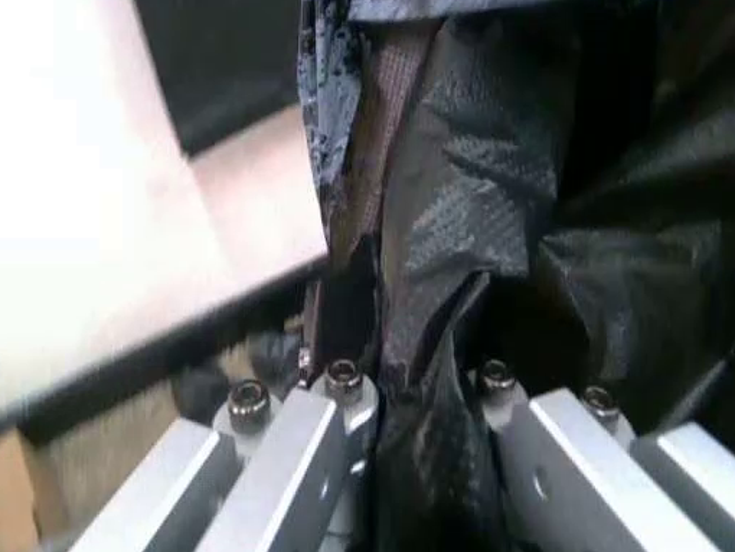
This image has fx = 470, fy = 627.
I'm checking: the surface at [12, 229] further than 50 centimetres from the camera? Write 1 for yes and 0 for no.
0
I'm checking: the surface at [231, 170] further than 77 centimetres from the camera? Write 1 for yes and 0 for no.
0
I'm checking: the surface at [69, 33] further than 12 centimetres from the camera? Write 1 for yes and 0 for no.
1
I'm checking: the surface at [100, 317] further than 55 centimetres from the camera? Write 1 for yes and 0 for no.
0
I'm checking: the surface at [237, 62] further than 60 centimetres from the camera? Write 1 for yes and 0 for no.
0
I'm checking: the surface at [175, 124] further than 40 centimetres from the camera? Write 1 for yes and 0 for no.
0
